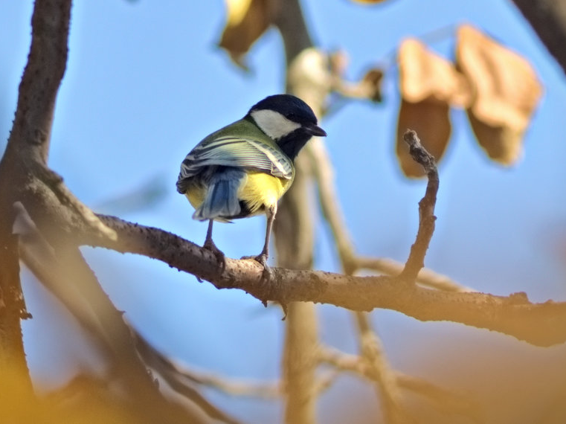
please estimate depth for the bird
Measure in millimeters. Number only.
640
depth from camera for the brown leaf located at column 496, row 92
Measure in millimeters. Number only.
641
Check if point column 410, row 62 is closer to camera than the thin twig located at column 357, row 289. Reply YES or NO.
NO
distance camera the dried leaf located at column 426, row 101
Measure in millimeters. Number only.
632
